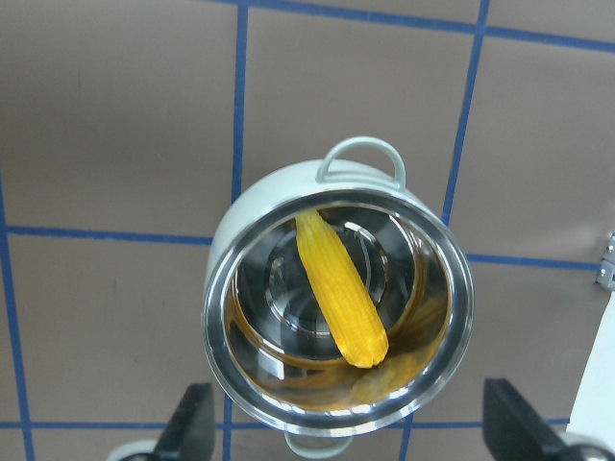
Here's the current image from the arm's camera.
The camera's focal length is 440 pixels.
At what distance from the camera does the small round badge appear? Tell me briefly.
No small round badge in view, so I can't say.
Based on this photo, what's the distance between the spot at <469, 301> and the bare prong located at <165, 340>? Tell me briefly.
I can't spot any bare prong.
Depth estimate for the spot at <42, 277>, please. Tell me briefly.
Roughly 47.5 cm from the viewpoint.
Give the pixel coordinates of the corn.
<340, 293>
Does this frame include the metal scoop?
No.
